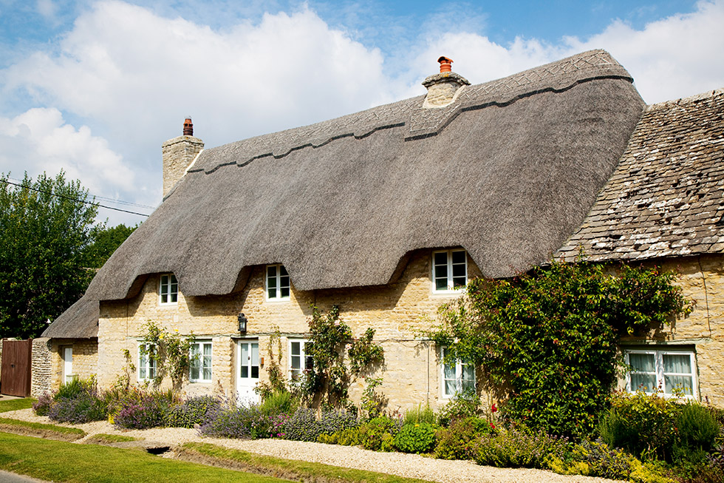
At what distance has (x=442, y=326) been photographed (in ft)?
39.8

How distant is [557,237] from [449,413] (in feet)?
12.5

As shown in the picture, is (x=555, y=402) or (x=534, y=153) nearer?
(x=555, y=402)

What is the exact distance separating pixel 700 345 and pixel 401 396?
5.59 meters

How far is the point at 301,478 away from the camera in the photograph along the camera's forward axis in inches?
383

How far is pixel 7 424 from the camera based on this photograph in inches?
637

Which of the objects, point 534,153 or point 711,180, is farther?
point 534,153

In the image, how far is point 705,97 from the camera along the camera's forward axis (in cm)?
1326

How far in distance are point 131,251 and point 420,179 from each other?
964cm

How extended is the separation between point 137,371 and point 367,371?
8.24 m

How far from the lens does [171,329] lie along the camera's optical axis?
17.1 meters

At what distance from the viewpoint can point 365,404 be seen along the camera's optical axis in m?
12.9

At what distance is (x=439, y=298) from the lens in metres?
12.2

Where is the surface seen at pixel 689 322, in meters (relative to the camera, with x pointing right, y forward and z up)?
(4.94, 9.39, -1.23)

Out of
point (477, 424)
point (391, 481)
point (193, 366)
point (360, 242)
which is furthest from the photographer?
point (193, 366)

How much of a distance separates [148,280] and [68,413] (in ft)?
13.4

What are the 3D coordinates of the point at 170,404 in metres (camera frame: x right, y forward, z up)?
(-4.83, 15.69, -4.09)

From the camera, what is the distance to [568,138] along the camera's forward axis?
12.3 meters

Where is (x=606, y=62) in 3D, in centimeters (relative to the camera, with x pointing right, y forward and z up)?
(550, 1398, 401)

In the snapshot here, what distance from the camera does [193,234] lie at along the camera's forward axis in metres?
17.1

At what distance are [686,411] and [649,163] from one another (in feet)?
16.5

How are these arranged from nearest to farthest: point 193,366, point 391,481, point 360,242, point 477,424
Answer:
1. point 391,481
2. point 477,424
3. point 360,242
4. point 193,366

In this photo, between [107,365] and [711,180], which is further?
[107,365]
